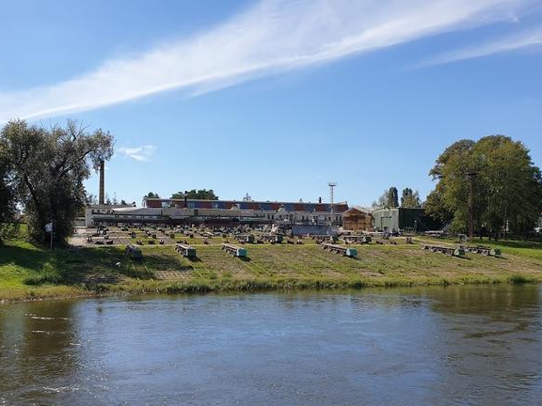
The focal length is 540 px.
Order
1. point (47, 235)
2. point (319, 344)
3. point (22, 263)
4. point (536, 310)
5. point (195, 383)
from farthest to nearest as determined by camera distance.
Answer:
point (47, 235)
point (22, 263)
point (536, 310)
point (319, 344)
point (195, 383)

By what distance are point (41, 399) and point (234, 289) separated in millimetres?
27120

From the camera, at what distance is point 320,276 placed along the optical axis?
49.8 m

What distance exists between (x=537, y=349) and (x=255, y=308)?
16.4m

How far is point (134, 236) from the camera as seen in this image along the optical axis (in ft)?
242

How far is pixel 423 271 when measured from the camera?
2174 inches

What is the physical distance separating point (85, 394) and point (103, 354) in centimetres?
513

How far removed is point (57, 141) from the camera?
182 feet

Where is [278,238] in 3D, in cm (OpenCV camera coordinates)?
(101, 459, 7051)

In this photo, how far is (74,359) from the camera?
22.0 m

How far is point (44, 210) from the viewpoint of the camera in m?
54.0

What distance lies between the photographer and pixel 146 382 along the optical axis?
1921 cm

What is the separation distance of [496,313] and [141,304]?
22.8 m

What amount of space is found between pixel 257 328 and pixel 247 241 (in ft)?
134

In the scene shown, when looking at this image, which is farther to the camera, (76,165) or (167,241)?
(167,241)

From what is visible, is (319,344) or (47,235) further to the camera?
(47,235)

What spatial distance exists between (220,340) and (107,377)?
23.1ft

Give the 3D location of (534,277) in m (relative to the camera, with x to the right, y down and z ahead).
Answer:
(25.51, 7.28, 54.00)

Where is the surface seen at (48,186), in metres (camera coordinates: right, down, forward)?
(-22.32, -1.65, 53.35)

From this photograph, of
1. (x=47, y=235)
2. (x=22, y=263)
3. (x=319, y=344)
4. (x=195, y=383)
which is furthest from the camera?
(x=47, y=235)

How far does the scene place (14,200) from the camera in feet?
181

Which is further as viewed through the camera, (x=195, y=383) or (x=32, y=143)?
(x=32, y=143)

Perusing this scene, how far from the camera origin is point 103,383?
1892 centimetres
